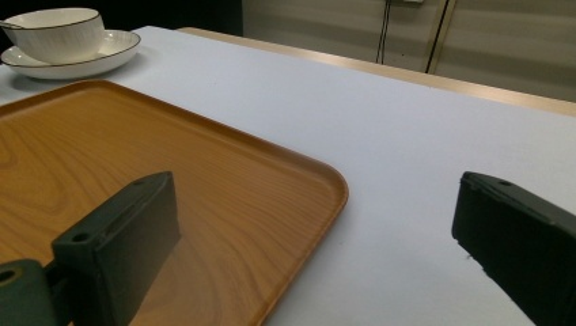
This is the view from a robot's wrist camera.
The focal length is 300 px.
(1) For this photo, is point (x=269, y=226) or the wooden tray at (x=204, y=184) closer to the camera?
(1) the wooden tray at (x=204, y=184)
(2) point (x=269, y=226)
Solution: (2) point (x=269, y=226)
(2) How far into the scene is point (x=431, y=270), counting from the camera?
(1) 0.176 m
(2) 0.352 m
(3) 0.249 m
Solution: (1) 0.176 m
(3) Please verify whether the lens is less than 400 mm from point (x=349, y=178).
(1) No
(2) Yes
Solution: (2) Yes
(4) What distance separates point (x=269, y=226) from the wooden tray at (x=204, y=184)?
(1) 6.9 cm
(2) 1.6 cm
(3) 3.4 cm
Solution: (1) 6.9 cm
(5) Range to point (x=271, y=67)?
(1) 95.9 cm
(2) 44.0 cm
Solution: (2) 44.0 cm
